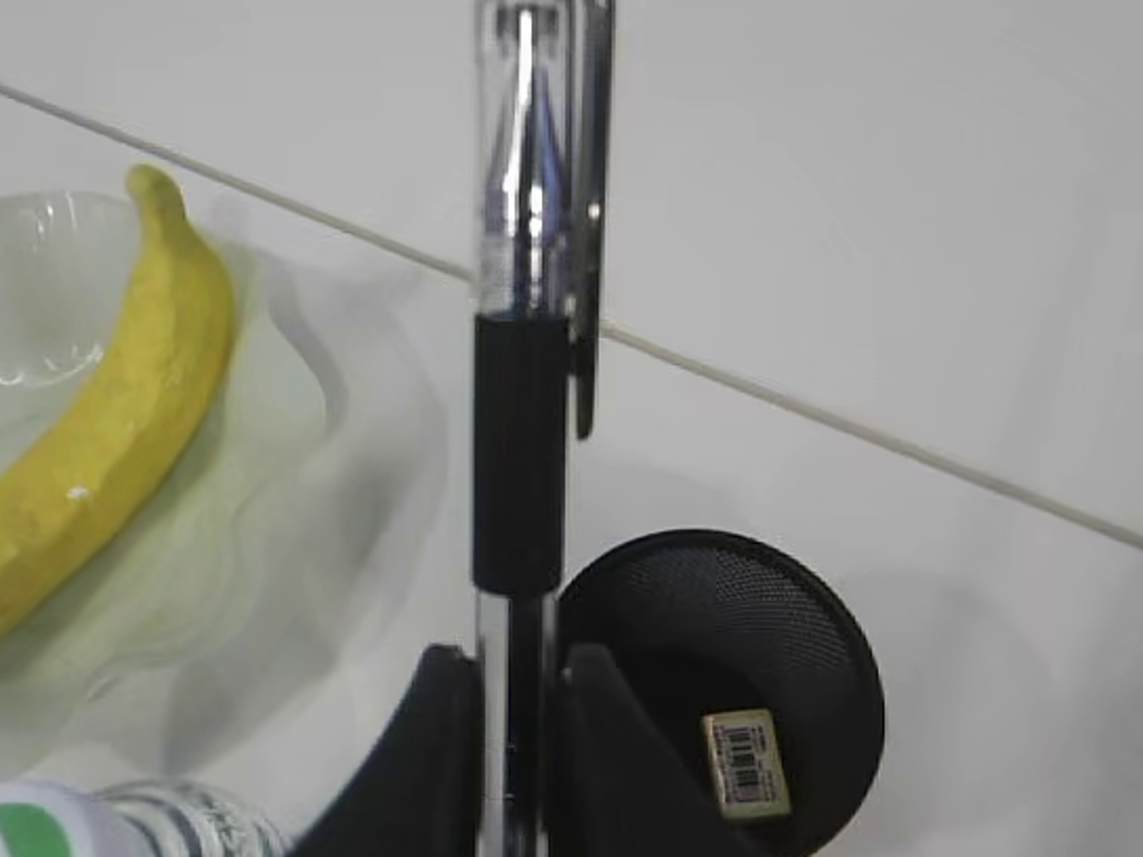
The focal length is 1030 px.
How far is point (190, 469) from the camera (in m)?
0.399
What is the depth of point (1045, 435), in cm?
38.8
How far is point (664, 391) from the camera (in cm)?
40.7
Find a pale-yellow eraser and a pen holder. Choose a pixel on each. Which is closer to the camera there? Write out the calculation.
Pale-yellow eraser: at (744, 759), depth ≈ 32.3 cm
Pen holder: at (793, 629), depth ≈ 28.1 cm
Comparison: 28.1 < 32.3
Closer to the camera: pen holder
